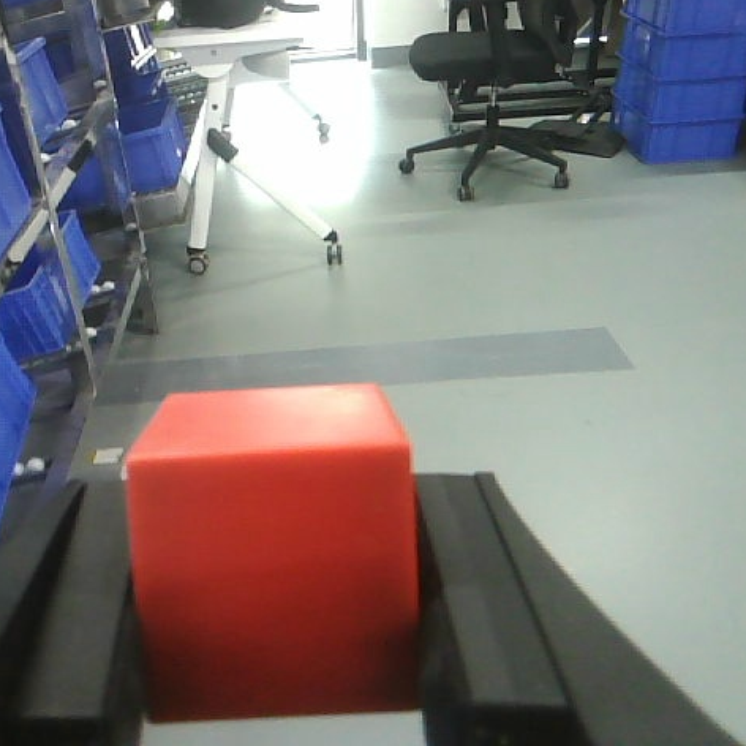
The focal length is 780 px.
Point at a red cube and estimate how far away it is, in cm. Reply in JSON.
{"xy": [272, 508], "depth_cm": 8.6}
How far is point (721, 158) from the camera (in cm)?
291.9
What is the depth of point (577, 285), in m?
2.203
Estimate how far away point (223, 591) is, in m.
0.088
